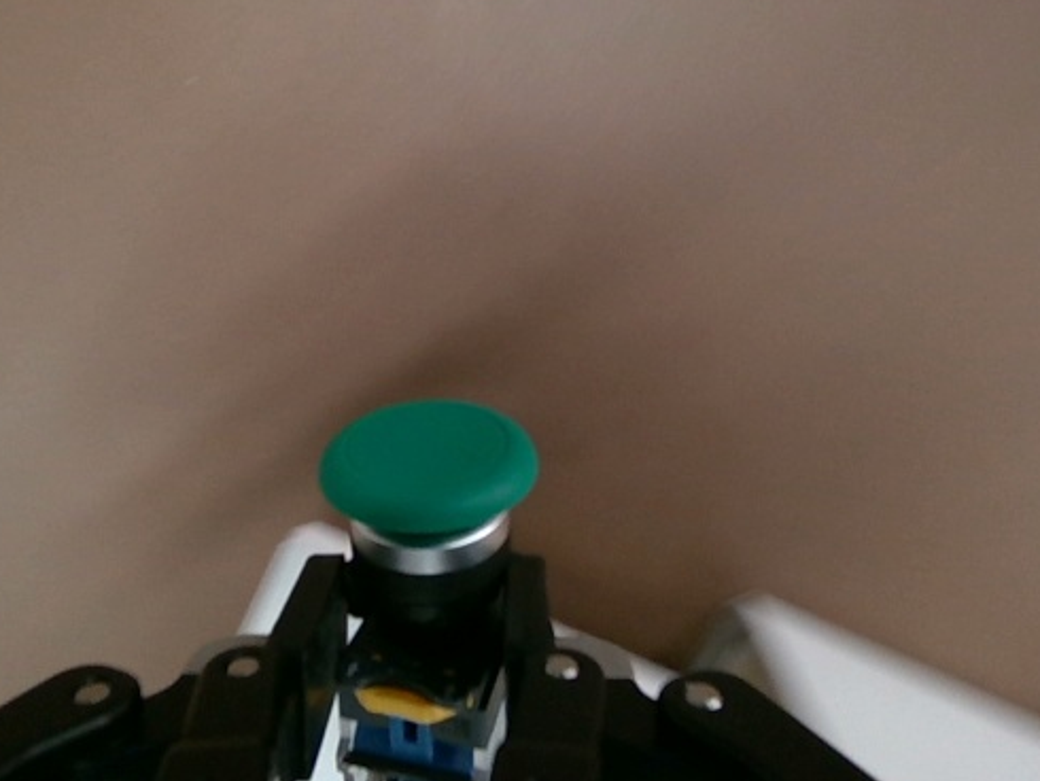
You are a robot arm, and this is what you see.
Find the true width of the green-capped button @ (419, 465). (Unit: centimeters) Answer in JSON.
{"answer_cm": 3.8}

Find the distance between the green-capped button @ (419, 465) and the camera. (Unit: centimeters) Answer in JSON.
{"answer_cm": 14.3}

